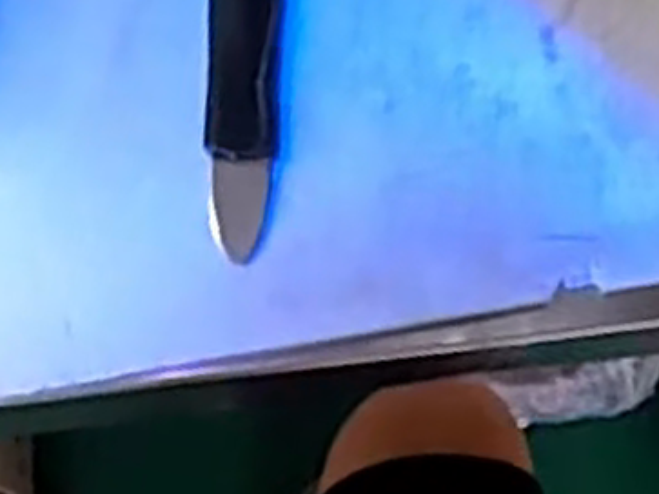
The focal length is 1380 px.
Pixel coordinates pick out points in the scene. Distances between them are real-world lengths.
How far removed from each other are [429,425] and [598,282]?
0.201m

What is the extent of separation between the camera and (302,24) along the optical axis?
52.1cm

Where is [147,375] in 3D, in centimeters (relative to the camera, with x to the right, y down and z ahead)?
(-6.2, 4.4, 47.8)

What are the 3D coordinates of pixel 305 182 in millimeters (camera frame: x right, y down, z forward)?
(-8, -23, 501)

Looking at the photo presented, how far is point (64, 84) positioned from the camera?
20.37 inches

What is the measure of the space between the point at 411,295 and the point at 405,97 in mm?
77

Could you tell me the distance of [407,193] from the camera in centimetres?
50.2

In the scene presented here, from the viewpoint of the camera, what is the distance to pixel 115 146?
0.507m

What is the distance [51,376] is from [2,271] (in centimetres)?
4.2

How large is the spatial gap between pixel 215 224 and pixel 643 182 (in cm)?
15.6

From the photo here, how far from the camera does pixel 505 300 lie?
488 mm

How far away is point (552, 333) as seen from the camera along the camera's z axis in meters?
0.495

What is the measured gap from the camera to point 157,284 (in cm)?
48.7

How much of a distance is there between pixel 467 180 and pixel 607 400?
56.5cm

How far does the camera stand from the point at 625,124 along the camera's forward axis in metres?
0.508

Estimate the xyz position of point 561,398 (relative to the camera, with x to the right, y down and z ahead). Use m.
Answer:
(0.170, 0.110, 1.013)

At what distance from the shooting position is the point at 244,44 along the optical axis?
506 millimetres

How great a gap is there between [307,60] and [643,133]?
12.7 cm
